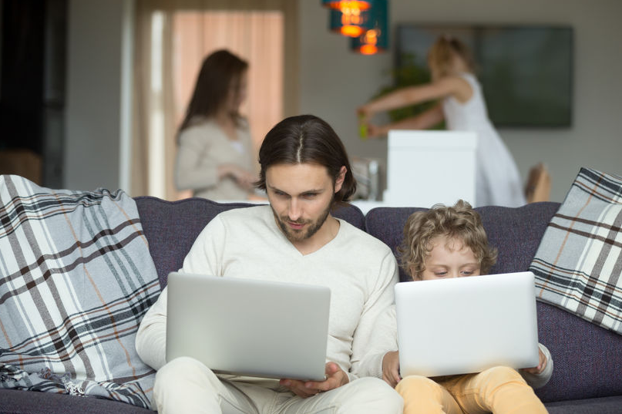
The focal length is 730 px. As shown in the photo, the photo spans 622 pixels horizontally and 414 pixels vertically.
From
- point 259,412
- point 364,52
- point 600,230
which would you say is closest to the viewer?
point 259,412

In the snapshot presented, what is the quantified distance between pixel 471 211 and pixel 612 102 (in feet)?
13.9

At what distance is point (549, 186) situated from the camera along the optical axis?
11.2 ft

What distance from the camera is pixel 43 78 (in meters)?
5.13

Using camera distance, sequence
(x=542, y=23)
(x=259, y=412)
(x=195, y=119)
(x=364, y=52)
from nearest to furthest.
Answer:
(x=259, y=412)
(x=195, y=119)
(x=364, y=52)
(x=542, y=23)

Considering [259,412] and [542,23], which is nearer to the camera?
[259,412]

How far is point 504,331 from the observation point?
1497mm

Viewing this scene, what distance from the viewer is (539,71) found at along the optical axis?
18.1 feet

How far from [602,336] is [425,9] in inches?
162

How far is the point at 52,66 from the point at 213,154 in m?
2.58

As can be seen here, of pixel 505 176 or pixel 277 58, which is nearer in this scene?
pixel 505 176

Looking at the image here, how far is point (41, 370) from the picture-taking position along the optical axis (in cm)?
174

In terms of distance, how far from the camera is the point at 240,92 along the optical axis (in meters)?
3.30

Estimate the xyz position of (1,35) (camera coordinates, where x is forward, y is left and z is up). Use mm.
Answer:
(4844, 2034, 1128)

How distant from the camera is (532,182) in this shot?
137 inches

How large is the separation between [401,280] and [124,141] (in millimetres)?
4210

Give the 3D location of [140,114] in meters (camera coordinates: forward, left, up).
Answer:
(5.82, 1.35, 0.73)

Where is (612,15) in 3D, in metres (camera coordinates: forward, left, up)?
(5.58, -2.29, 1.45)

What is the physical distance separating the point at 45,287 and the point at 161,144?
4.16 m

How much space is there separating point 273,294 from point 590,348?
3.13 feet

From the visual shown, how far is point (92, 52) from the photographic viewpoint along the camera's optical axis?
5.69 m

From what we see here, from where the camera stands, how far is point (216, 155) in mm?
3285
